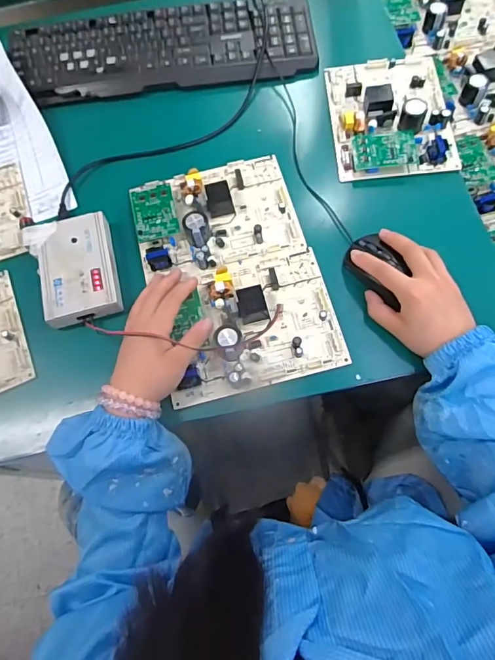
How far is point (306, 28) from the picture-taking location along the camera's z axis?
0.611 meters

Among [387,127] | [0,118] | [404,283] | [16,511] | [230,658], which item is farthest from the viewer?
[16,511]

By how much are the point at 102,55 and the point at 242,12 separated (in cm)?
20.6

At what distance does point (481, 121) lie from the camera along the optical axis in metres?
0.589

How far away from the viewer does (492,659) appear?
9.53 inches

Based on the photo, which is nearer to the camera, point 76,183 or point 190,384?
point 190,384

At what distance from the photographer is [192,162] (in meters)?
0.595

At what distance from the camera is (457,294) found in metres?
0.438

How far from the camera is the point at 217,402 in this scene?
46.3 centimetres

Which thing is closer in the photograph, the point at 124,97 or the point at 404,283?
the point at 404,283

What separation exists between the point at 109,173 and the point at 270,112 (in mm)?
227

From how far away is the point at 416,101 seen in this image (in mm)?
541

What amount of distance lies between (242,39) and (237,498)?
0.982 m

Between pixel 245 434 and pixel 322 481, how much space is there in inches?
19.63

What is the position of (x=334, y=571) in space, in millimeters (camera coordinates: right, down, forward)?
(64, 177, 326)

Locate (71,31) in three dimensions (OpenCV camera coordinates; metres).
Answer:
(-0.252, -0.429, 0.639)

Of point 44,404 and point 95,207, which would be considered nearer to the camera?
point 44,404

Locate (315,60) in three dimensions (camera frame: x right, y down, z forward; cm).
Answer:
(9.2, -36.4, 60.2)

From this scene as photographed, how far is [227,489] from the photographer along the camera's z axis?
1.141 m

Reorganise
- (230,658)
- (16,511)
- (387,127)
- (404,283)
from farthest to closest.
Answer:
(16,511)
(387,127)
(404,283)
(230,658)

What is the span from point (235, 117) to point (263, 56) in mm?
93

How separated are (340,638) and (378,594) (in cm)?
3.9

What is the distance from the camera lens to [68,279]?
492mm
